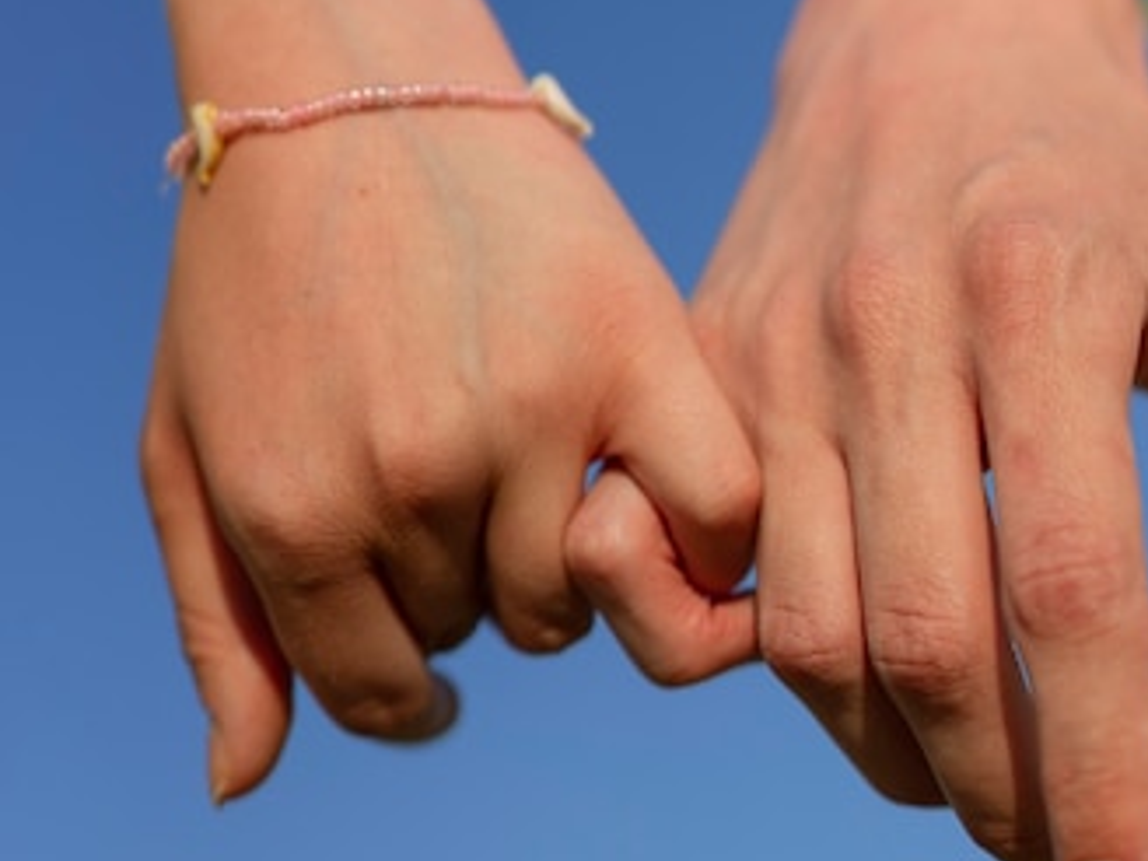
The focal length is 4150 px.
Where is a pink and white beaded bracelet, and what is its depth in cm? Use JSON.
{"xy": [351, 103], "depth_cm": 61.7}
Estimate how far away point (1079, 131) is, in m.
0.614
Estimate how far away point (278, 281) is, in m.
0.607
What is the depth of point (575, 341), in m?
0.597
